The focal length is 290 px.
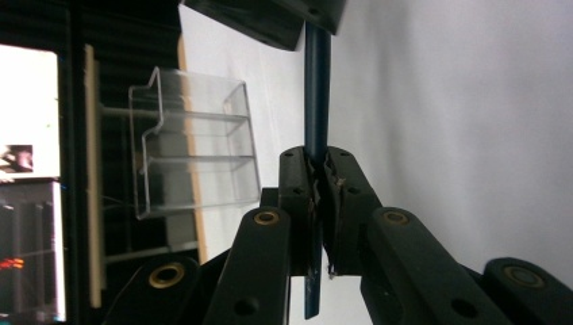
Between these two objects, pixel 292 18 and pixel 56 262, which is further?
pixel 56 262

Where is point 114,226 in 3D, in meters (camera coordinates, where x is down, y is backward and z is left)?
(0.368, -1.681, 0.993)

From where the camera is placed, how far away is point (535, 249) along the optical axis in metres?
0.113

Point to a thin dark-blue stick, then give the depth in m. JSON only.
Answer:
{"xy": [318, 87], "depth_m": 0.085}

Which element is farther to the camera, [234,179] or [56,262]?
[56,262]

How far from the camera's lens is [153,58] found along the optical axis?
2.047 metres

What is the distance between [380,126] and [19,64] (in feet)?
6.087

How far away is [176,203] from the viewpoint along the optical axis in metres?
0.241

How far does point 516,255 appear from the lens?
0.386 feet

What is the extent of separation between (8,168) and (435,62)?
1.780 metres

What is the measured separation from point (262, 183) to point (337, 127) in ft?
0.357

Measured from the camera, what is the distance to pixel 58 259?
133.4 cm

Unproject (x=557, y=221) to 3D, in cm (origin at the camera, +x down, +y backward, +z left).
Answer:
(2.2, -10.8, -10.0)

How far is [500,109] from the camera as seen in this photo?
0.121m

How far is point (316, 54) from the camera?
8.3 centimetres

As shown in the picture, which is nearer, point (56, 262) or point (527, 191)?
point (527, 191)

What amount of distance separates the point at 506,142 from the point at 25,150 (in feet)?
5.886

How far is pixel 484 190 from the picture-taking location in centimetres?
12.7
